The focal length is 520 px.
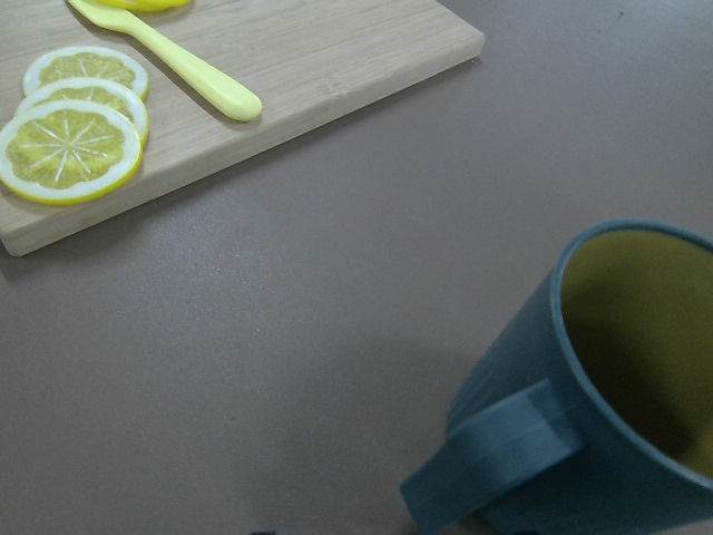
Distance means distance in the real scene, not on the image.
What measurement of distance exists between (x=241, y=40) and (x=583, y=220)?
22.9 centimetres

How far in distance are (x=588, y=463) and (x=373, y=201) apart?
179mm

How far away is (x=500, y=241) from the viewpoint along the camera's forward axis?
278mm

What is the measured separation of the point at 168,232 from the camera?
0.790 feet

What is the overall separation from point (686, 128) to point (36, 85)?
16.58 inches

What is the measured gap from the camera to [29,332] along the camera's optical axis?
0.661 ft

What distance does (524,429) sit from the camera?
127 mm

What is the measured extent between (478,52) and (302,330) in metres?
0.27

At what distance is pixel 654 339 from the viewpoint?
0.19 meters

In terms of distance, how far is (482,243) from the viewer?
0.28m

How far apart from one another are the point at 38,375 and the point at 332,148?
0.599 feet

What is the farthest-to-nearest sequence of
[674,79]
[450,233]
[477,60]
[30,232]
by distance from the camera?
[674,79], [477,60], [450,233], [30,232]

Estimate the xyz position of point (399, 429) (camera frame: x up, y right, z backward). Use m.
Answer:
(-0.063, 0.017, -0.207)

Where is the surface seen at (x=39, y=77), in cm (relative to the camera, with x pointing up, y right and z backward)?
(9.5, -15.7, -25.4)

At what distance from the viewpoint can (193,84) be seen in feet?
0.89

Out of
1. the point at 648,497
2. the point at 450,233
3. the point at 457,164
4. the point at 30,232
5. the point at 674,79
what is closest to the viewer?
the point at 648,497

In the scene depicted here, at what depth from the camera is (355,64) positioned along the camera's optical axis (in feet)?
1.05

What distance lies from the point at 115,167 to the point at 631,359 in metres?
0.23

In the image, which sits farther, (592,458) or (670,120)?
(670,120)

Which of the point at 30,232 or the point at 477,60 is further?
the point at 477,60

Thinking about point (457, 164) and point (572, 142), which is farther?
point (572, 142)

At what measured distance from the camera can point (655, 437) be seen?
19.0 centimetres

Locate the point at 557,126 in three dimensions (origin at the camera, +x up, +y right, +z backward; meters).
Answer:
(0.098, 0.136, -0.351)
